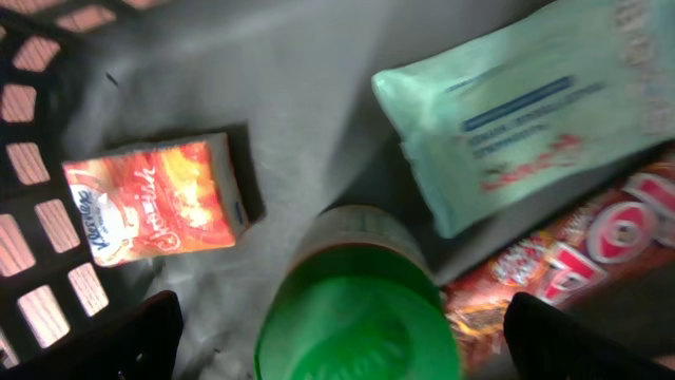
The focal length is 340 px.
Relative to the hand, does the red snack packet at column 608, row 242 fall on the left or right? right
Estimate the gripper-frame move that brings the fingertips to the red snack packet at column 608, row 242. 128 mm right / 21 mm down / 64 mm forward
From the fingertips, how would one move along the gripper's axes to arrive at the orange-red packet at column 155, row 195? 84 mm left / 1 mm up / 68 mm forward
